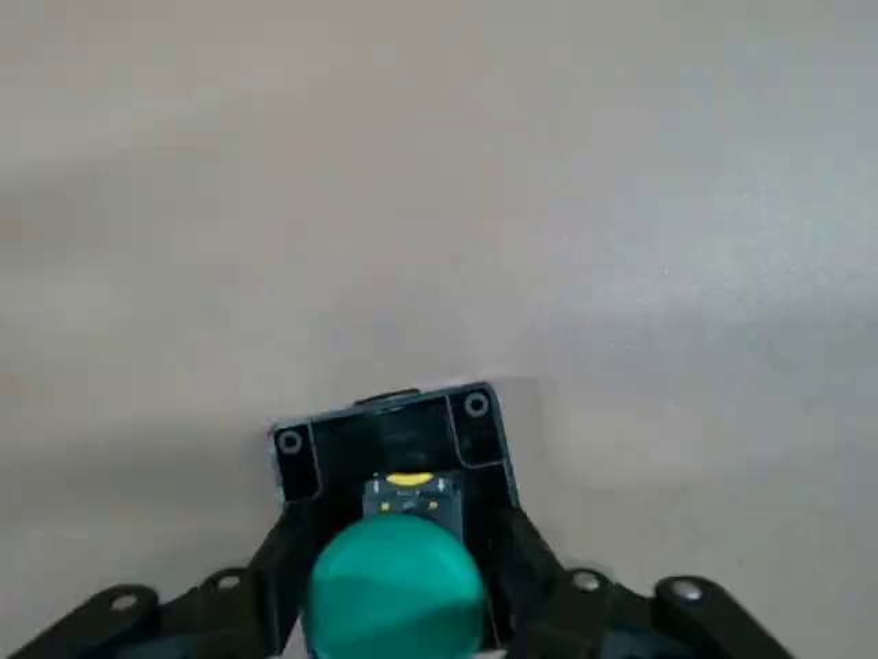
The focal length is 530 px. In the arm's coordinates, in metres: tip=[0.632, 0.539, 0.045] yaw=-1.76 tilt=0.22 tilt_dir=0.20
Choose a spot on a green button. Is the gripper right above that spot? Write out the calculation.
Green button: at (394, 591)
Spot straight below the gripper: (411, 518)
Error right in the picture ≈ 0.002 m
Error up in the picture ≈ -0.008 m
Picture right, in the arm's axes = (cos(yaw), sin(yaw)) = (cos(-1.76), sin(-1.76)) = (-0.188, -0.982)
Picture up, in the arm's axes = (-sin(yaw), cos(yaw)) = (0.982, -0.188)
Move = error right × picture right + error up × picture up = 0.002 × (-0.188, -0.982) + (-0.008) × (0.982, -0.188) = (-0.008, 0.000) m
Goal = tip + move = (0.632, 0.539) + (-0.008, 0.000) = (0.624, 0.539) m
Length of the move = √((-0.008)² + 0.000²) = 0.008 m
Lined up (within 0.02 m)? 0.008 < 0.02, so yes
